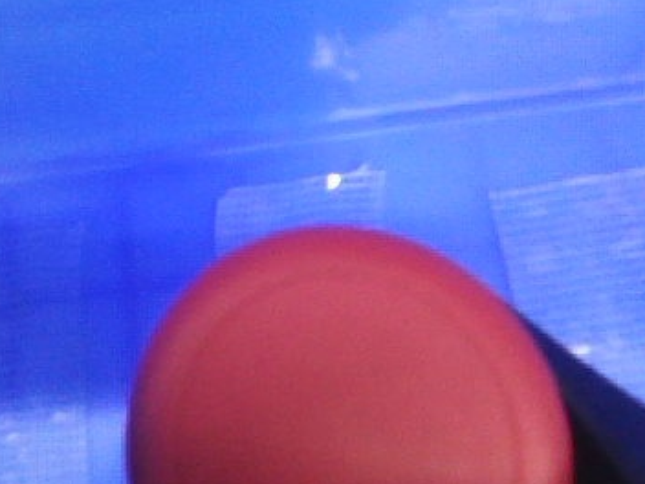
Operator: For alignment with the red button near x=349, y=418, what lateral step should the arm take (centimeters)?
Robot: 1.1 right
